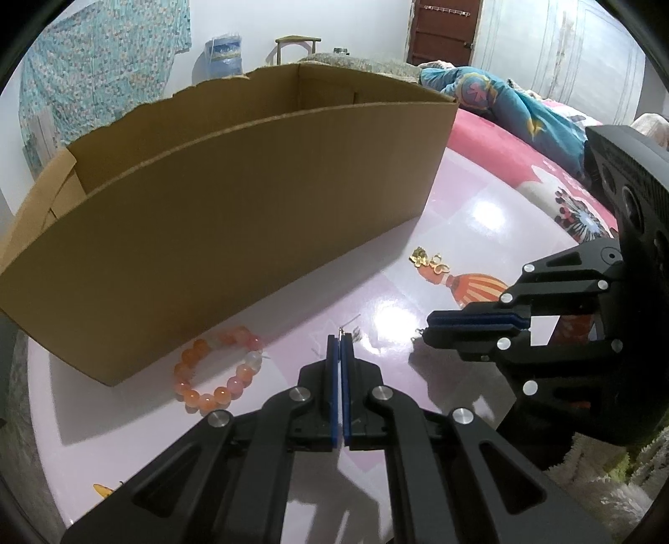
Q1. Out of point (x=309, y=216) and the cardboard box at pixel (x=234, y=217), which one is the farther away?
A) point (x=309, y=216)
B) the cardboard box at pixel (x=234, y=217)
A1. A) point (x=309, y=216)

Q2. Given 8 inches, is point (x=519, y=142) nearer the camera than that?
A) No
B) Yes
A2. A) No

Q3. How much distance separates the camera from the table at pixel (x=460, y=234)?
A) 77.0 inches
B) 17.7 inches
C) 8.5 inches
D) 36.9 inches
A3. C) 8.5 inches

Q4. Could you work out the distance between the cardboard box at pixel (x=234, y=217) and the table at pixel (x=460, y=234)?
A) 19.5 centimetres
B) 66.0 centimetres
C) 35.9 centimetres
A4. A) 19.5 centimetres

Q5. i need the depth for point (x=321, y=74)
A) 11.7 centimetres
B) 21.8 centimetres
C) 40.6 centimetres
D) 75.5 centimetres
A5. B) 21.8 centimetres

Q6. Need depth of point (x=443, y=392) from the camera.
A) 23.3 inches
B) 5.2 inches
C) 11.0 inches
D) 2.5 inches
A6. B) 5.2 inches

